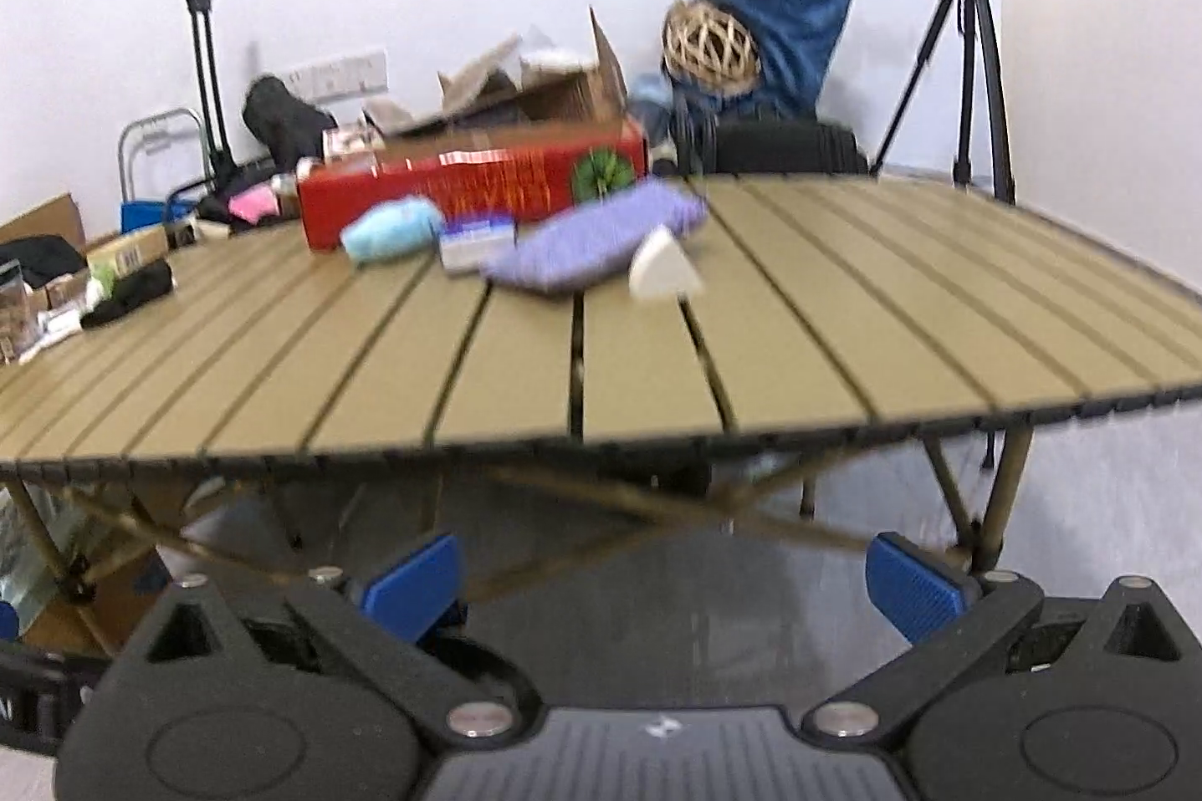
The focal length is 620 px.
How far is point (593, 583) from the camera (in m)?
0.81
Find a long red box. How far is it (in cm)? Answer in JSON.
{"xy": [471, 184], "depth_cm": 50.2}
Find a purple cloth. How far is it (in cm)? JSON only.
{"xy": [594, 242], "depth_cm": 37.0}
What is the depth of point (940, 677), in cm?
6.2
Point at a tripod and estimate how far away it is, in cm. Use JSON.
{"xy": [969, 54], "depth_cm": 93.2}
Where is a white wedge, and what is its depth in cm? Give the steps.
Position in the image: (662, 277)
Edges: (629, 291), (687, 256)
Span in the image = sqrt((687 - 629)^2 + (291 - 256)^2) = 68 px
True span: about 3.8 cm
Distance = focal length * true span / span in the image = 620 * 3.8 / 68 = 34.6 cm
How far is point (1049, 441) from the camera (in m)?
1.03
